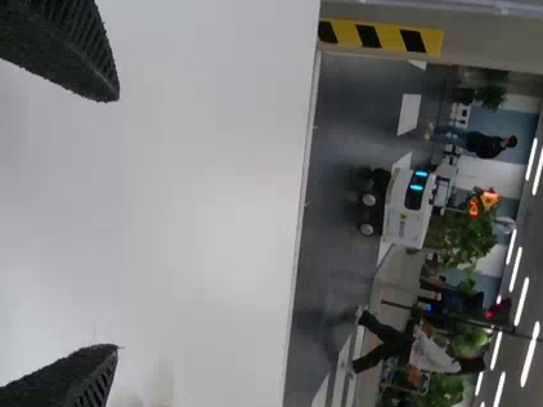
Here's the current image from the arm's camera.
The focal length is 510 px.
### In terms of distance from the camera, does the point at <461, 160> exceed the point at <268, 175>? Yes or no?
yes

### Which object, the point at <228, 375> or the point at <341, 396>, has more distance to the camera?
I'd go with the point at <341, 396>.

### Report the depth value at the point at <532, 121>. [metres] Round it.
10.2 m or so.

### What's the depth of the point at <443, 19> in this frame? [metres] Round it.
2.0 m, roughly.

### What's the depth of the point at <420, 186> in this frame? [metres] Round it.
4.8 m, roughly.

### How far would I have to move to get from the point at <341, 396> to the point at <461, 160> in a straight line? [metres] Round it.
Roughly 5.7 m.

